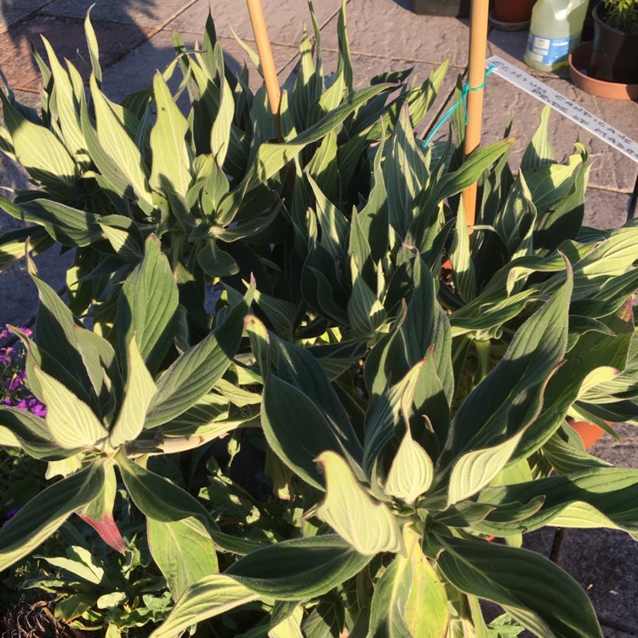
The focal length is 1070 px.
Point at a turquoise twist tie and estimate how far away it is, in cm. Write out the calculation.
Pixel: (457, 104)
Edge pixels: (423, 145), (494, 65)
Apparent size = sqrt((494 - 423)^2 + (145 - 65)^2) = 107 px
True size ≈ 8.6 cm
Distance from the camera = focal length * true size / apparent size = 1070 * 8.6 / 107 = 86.0 cm
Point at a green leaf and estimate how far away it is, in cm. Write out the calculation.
Pixel: (514, 379)
Edge pixels: (449, 463), (570, 267)
Apparent size = sqrt((570 - 449)^2 + (463 - 267)^2) = 230 px
True size ≈ 15.6 cm
Distance from the camera = focal length * true size / apparent size = 1070 * 15.6 / 230 = 72.6 cm
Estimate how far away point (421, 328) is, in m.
0.747
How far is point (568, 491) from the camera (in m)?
0.722
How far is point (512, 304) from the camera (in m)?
0.767
